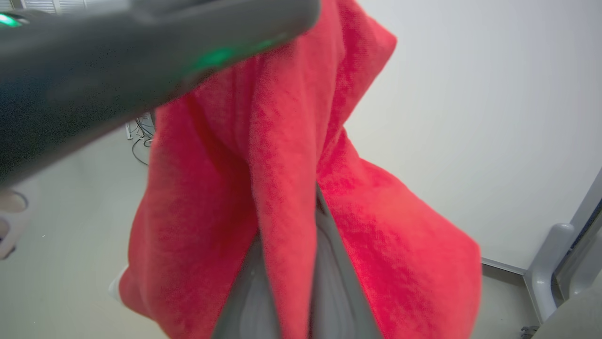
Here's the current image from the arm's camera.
The estimated depth of the point at 423,186 from the camera is 61 cm.
The estimated depth of the point at 481,78 from the camera is 46 cm.
The estimated depth of the point at 454,50 from the camera is 47 cm.
The estimated depth of the point at 96,184 from the camera is 108 cm.
The estimated depth of the point at 106,190 from the camera is 105 cm.
The estimated depth of the point at 406,117 from the camera is 57 cm.
The distance from the point at 106,190 to the point at 406,117 is 128 cm.
By my estimate, the point at 78,226 is 86 cm from the camera.
